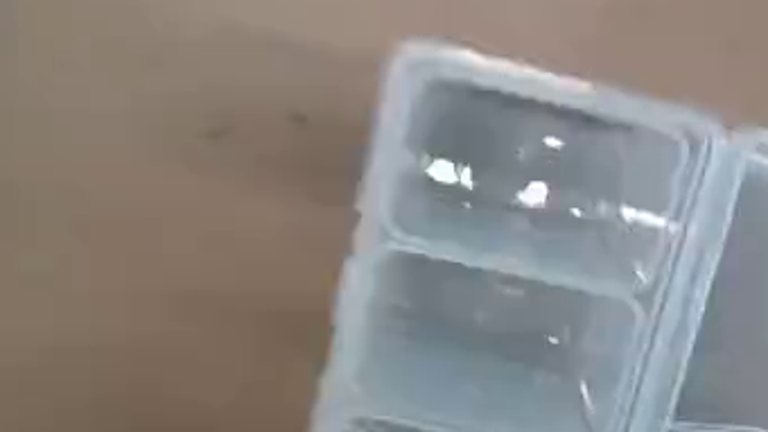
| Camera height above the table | 14.4 inches |
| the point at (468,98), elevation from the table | 0.0 inches |
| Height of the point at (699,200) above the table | 3.7 inches |
